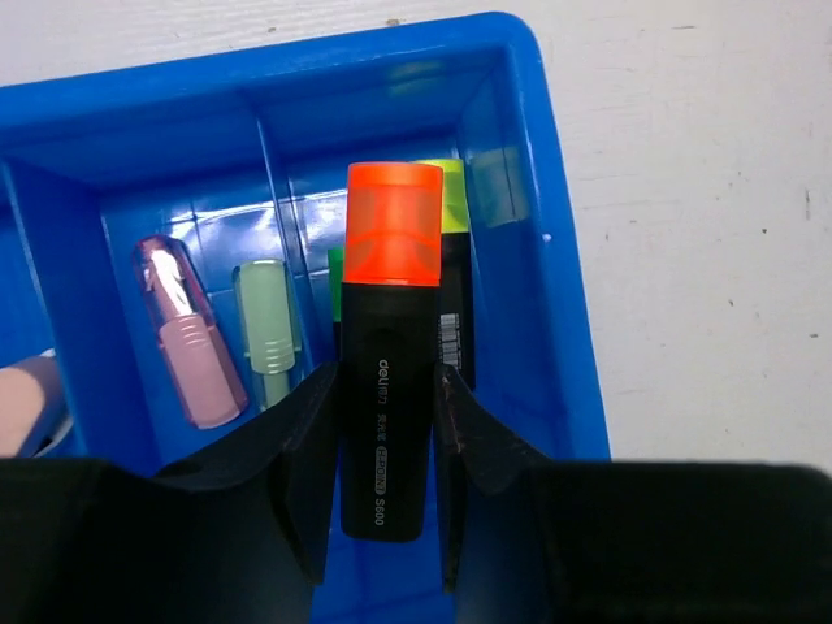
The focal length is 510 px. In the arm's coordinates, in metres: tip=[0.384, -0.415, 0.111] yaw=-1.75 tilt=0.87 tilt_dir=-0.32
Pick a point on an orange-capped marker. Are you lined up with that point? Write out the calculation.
Orange-capped marker: at (388, 325)
Where the gripper would land if lowered straight down: (387, 374)
Gap right in the picture ≈ -0.002 m
Gap up in the picture ≈ 0.015 m
Picture right, in the arm's axes = (cos(yaw), sin(yaw)) = (cos(-1.75), sin(-1.75)) = (-0.178, -0.984)
Picture up, in the arm's axes = (-sin(yaw), cos(yaw)) = (0.984, -0.178)
Move = gap right × picture right + gap up × picture up = -0.002 × (-0.178, -0.984) + 0.015 × (0.984, -0.178) = (0.015, -0.001) m
Goal = tip + move = (0.384, -0.415) + (0.015, -0.001) = (0.399, -0.416) m
Distance to move = √(0.015² + (-0.001)²) = 0.015 m
Lined up (within 0.02 m)? 0.015 < 0.02, so yes
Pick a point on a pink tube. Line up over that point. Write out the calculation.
Pink tube: at (189, 345)
Where the gripper would land if lowered straight down: (387, 374)
Gap right in the picture ≈ -0.076 m
Gap up in the picture ≈ 0.003 m
Picture right, in the arm's axes = (cos(yaw), sin(yaw)) = (cos(-1.75), sin(-1.75)) = (-0.178, -0.984)
Picture up, in the arm's axes = (-sin(yaw), cos(yaw)) = (0.984, -0.178)
Move = gap right × picture right + gap up × picture up = -0.076 × (-0.178, -0.984) + 0.003 × (0.984, -0.178) = (0.016, 0.074) m
Goal = tip + move = (0.384, -0.415) + (0.016, 0.074) = (0.400, -0.341) m
Distance to move = √(0.016² + 0.074²) = 0.076 m
Lined up to begin with (within 0.02 m)? 0.076 ≥ 0.02, so no
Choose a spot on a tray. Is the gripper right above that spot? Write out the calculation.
Tray: at (559, 260)
Where the gripper would land if lowered straight down: (387, 374)
Gap right in the picture ≈ 0.056 m
Gap up in the picture ≈ 0.034 m
Picture right, in the arm's axes = (cos(yaw), sin(yaw)) = (cos(-1.75), sin(-1.75)) = (-0.178, -0.984)
Picture up, in the arm's axes = (-sin(yaw), cos(yaw)) = (0.984, -0.178)
Move = gap right × picture right + gap up × picture up = 0.056 × (-0.178, -0.984) + 0.034 × (0.984, -0.178) = (0.023, -0.061) m
Goal = tip + move = (0.384, -0.415) + (0.023, -0.061) = (0.407, -0.476) m
Distance to move = √(0.023² + (-0.061)²) = 0.065 m
Lined up (within 0.02 m)? 0.065 ≥ 0.02, so no
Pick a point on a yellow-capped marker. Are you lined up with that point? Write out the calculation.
Yellow-capped marker: at (453, 208)
Where the gripper would land if lowered straight down: (387, 374)
Gap right in the picture ≈ 0.036 m
Gap up in the picture ≈ 0.061 m
Picture right, in the arm's axes = (cos(yaw), sin(yaw)) = (cos(-1.75), sin(-1.75)) = (-0.178, -0.984)
Picture up, in the arm's axes = (-sin(yaw), cos(yaw)) = (0.984, -0.178)
Move = gap right × picture right + gap up × picture up = 0.036 × (-0.178, -0.984) + 0.061 × (0.984, -0.178) = (0.054, -0.046) m
Goal = tip + move = (0.384, -0.415) + (0.054, -0.046) = (0.438, -0.461) m
Distance to move = √(0.054² + (-0.046)²) = 0.071 m
Lined up (within 0.02 m)? 0.071 ≥ 0.02, so no
